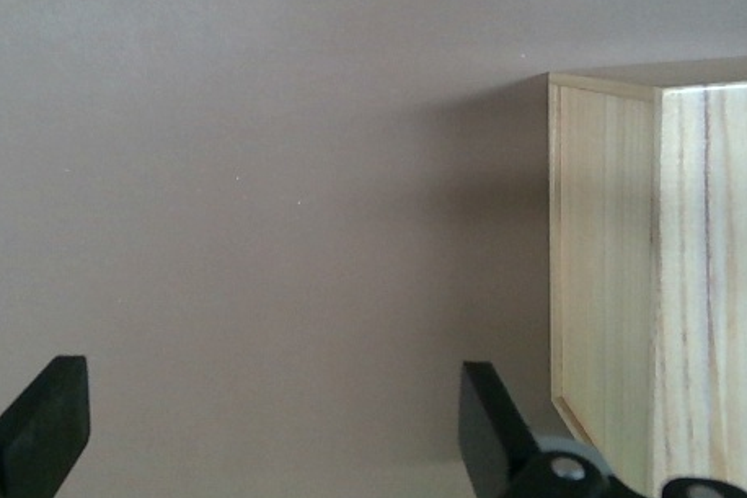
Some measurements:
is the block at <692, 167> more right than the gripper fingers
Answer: Yes.
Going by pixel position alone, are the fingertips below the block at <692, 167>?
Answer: Yes.
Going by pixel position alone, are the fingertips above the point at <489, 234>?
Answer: No.
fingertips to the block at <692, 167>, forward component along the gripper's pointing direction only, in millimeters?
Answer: 247 mm.
